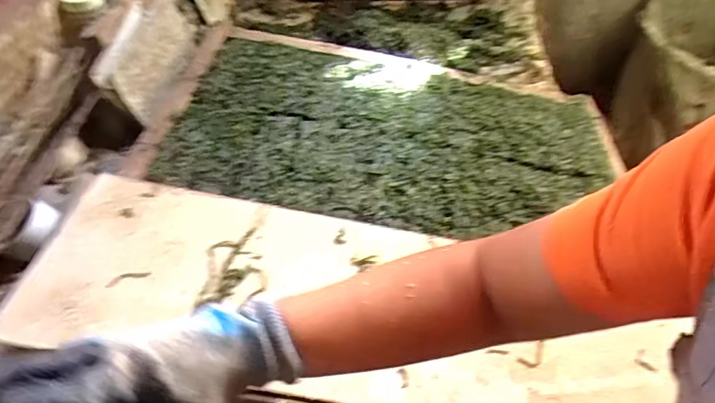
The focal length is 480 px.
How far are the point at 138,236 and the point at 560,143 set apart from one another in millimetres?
710

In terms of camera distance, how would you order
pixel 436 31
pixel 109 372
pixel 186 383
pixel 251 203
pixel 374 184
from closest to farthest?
pixel 109 372, pixel 186 383, pixel 251 203, pixel 374 184, pixel 436 31

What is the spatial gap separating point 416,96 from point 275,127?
27.4 centimetres

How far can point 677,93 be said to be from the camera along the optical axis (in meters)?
1.393

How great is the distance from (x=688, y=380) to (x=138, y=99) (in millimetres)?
809

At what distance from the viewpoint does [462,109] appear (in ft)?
2.894

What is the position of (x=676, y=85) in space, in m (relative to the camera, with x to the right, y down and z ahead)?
(0.919, -0.333, 1.383)

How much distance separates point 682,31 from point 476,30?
74.0cm

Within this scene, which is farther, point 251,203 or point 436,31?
point 436,31

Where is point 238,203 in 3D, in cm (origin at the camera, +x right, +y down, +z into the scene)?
(-15.5, 0.3, 62.7)

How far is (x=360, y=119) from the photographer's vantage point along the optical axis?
802mm

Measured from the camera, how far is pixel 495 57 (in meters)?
1.257

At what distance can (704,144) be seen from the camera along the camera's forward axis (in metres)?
0.230

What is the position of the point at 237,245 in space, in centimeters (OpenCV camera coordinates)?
(-14.4, 5.2, 57.8)

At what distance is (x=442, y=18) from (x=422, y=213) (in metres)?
0.956

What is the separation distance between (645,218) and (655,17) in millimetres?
1460

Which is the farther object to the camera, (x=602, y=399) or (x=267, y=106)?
(x=267, y=106)

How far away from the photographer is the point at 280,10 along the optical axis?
1.417 meters

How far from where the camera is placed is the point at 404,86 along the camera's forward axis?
889 millimetres

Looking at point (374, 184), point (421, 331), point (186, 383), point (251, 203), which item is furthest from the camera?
point (374, 184)

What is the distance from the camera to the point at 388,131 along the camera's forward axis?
31.30 inches

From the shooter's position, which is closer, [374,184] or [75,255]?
[75,255]

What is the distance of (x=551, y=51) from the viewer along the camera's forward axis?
5.246 feet
